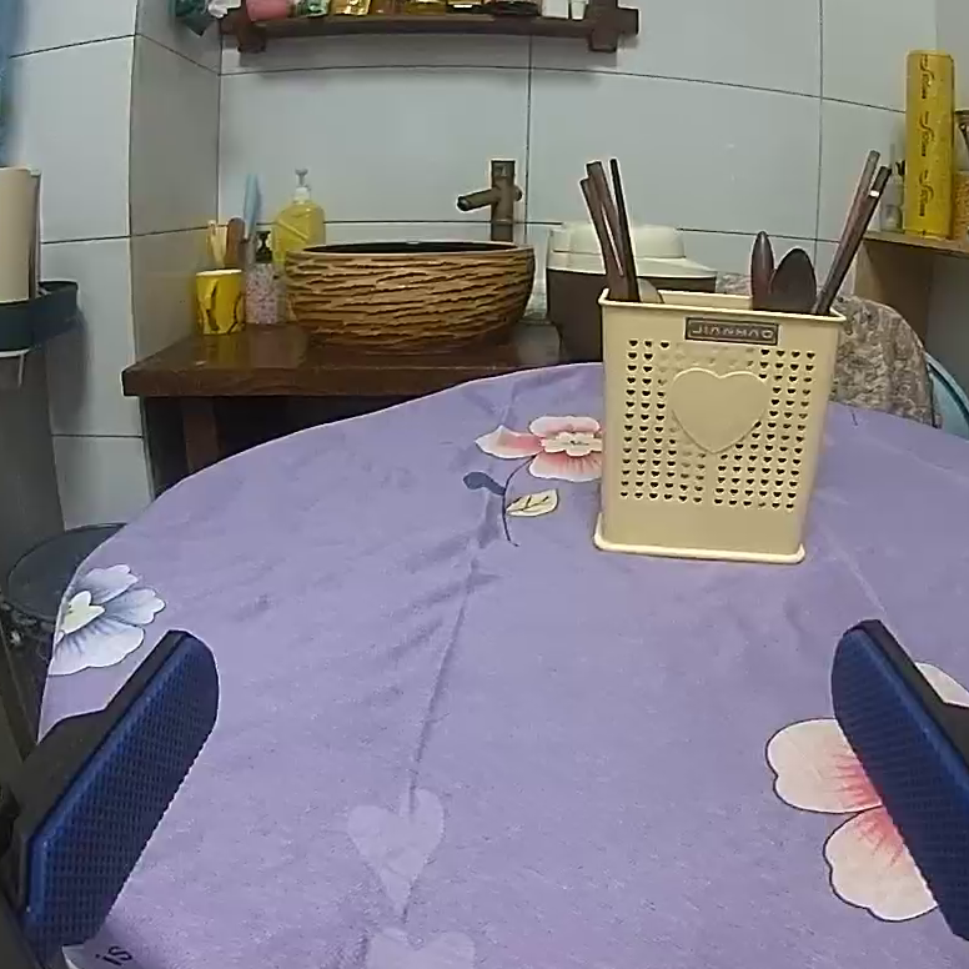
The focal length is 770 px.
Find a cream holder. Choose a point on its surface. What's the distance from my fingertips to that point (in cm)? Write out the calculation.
Where the fingertips would meet: at (523, 614), depth: about 13.1 cm
Cream holder: at (706, 451), depth: about 43.9 cm
Forward = object depth - fingertip depth = 43.9 - 13.1 = 30.8 cm
Right of the fingertips: about 10.6 cm
Down from the fingertips: about -1.3 cm
Straight-line distance = sqrt(forward^2 + right^2 + down^2) = sqrt(30.8^2 + 10.6^2 + (-1.3)^2) = 32.6 cm
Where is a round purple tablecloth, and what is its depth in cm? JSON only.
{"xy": [525, 701], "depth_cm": 31.8}
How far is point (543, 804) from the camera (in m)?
0.26
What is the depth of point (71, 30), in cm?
87.4
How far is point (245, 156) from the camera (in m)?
1.33
